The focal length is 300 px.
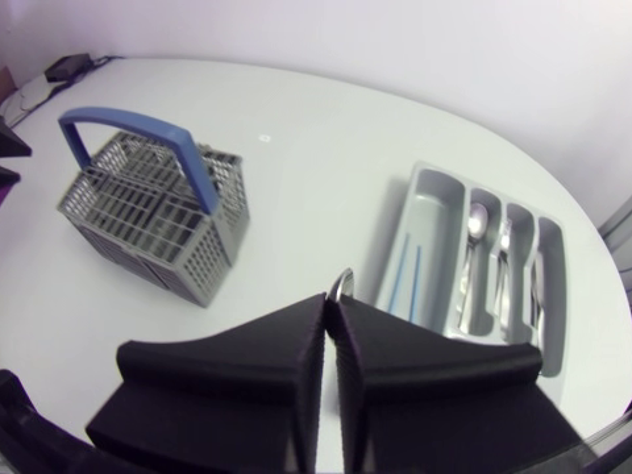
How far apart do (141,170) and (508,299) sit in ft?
1.69

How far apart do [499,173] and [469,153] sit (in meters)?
0.07

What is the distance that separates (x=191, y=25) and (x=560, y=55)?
2.966 feet

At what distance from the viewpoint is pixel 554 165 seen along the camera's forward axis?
0.60 m

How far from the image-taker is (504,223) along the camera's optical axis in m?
0.37

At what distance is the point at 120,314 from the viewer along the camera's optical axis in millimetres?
329

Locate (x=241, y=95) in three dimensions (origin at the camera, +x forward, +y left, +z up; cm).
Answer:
(58.4, 16.5, 30.4)

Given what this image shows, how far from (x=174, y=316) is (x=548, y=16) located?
2.692 ft

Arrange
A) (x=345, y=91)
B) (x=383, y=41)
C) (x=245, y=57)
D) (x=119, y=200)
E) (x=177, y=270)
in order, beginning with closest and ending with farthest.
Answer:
1. (x=177, y=270)
2. (x=119, y=200)
3. (x=383, y=41)
4. (x=345, y=91)
5. (x=245, y=57)

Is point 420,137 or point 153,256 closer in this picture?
point 153,256

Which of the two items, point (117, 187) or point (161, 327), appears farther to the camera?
point (161, 327)

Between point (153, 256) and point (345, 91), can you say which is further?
point (345, 91)

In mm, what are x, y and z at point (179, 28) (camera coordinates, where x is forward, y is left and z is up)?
(621, 392, 571)

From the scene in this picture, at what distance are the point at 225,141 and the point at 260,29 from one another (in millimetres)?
338

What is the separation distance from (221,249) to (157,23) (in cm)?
77.6

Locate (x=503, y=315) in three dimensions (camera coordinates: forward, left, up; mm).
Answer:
(348, -258, -113)

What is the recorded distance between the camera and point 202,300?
32.5 centimetres

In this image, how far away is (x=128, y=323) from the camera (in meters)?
0.32

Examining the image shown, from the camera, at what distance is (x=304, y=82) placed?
621 mm

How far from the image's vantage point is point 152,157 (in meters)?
0.32

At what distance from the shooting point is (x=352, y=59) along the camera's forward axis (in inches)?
23.49

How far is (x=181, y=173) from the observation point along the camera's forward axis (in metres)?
0.30

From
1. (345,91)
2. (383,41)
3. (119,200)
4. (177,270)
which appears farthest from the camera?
(345,91)
